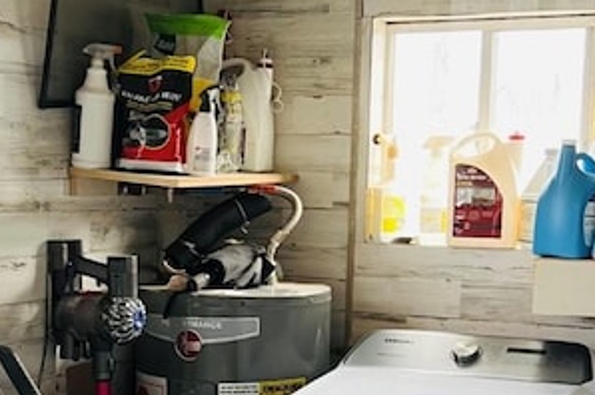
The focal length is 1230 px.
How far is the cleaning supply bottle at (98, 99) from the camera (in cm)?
286.5
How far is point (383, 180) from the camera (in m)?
3.314
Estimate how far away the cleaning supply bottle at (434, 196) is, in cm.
329.7
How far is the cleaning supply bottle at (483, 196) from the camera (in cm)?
316.4
